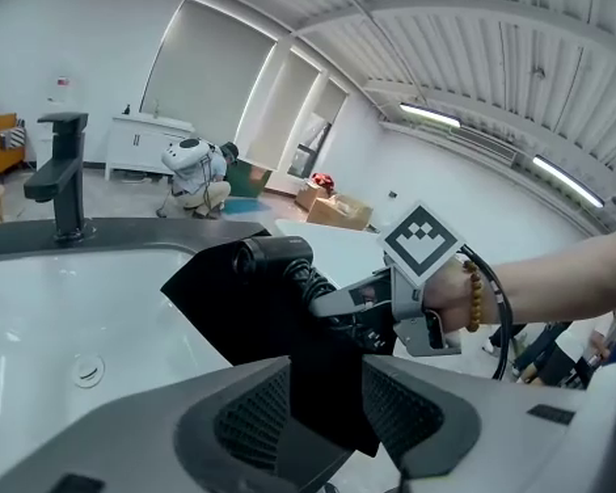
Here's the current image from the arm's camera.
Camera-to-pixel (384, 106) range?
3.96 metres.

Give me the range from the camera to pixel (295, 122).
3.57 metres.

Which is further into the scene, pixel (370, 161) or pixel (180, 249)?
Pixel (370, 161).

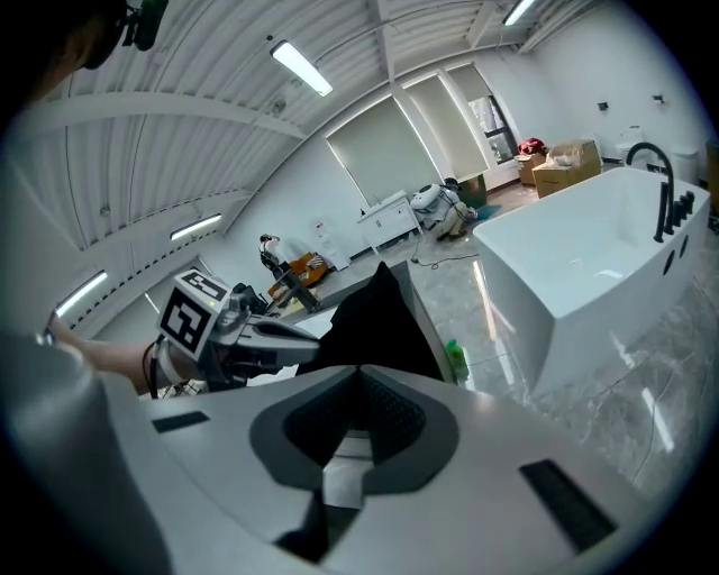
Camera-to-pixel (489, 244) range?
0.66 metres.

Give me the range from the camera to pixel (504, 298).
0.69 metres.

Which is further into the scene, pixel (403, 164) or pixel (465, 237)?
Pixel (403, 164).

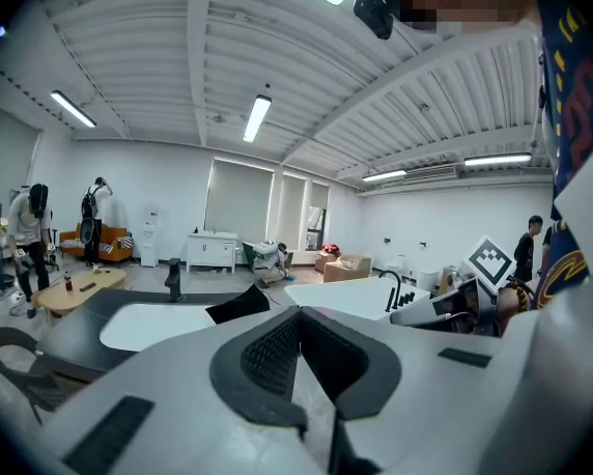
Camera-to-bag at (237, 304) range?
0.56 metres.

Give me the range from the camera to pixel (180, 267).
2.97 metres.

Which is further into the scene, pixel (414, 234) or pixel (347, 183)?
Pixel (347, 183).

